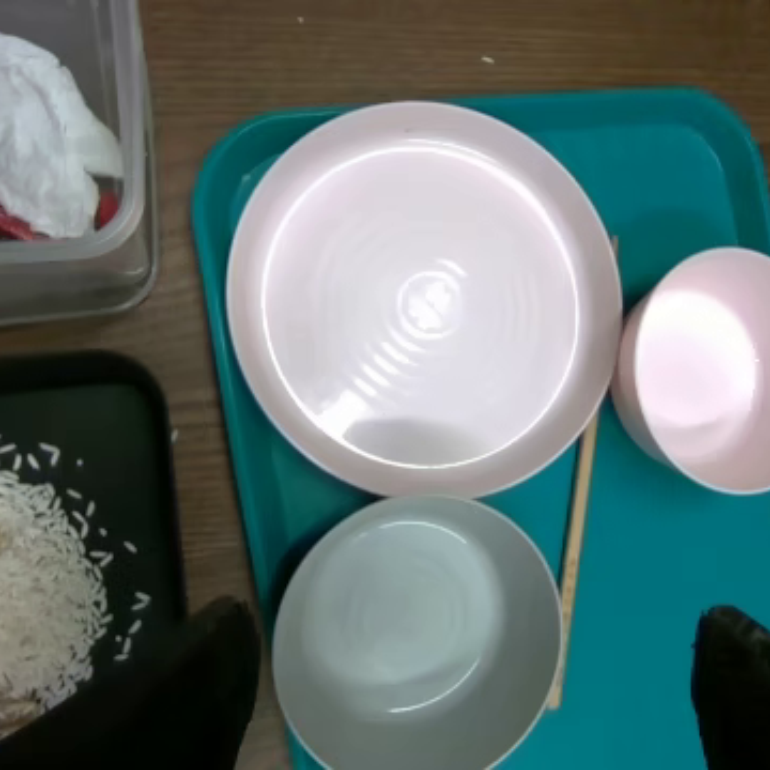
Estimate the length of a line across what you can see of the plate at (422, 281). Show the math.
Real size ~ 18.5 cm
Opposite edges: (227, 299), (619, 299)
Size in pixels = 619 - 227 = 392 px
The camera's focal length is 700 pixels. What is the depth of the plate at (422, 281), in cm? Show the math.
Distance from the camera = focal length * real size / size in pixels = 700 * 18.5 / 392 = 33.0 cm
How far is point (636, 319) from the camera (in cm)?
32.3
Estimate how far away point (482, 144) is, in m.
0.336
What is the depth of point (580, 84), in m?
0.378
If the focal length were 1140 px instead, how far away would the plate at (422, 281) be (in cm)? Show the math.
Distance from the camera = focal length * real size / size in pixels = 1140 * 18.5 / 392 = 53.8 cm
